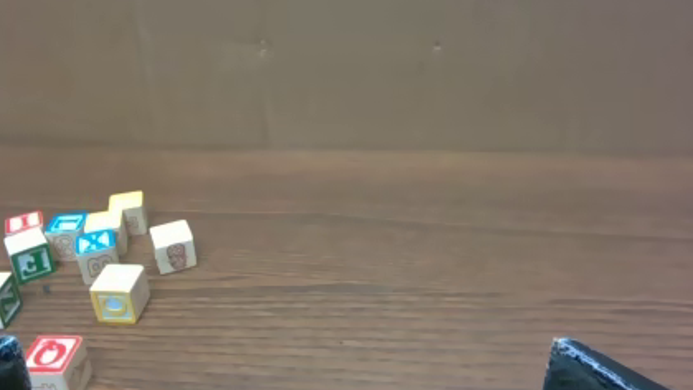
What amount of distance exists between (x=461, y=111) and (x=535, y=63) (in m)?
0.089

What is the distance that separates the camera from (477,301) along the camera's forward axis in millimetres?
399

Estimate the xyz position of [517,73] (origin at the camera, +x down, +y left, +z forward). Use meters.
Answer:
(-0.129, -0.179, 0.586)

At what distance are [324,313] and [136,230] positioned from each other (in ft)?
0.654

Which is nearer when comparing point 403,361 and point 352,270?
point 403,361

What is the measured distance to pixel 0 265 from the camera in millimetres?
435

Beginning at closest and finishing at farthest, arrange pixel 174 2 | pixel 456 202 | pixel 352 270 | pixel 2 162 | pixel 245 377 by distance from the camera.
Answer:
pixel 245 377
pixel 352 270
pixel 456 202
pixel 174 2
pixel 2 162

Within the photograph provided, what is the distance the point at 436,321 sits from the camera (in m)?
0.381

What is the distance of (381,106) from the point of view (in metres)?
0.617

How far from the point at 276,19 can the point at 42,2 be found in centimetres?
29.2

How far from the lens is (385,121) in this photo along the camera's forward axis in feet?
2.052

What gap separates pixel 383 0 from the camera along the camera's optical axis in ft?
1.849

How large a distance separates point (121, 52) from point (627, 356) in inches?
22.91

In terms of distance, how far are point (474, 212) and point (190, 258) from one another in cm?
25.9

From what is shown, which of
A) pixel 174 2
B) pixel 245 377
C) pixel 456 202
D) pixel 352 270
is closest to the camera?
pixel 245 377

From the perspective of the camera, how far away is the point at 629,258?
17.48 inches

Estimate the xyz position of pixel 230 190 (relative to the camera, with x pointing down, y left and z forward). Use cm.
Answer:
(-0.4, 12.2, 55.2)

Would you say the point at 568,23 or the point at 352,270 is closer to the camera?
the point at 352,270

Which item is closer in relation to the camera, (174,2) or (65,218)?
(65,218)

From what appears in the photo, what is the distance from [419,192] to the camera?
21.39 inches

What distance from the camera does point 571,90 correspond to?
589mm

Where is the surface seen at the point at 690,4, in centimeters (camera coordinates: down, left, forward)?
(-18.3, -32.6, 54.2)

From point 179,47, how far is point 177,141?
0.399 ft
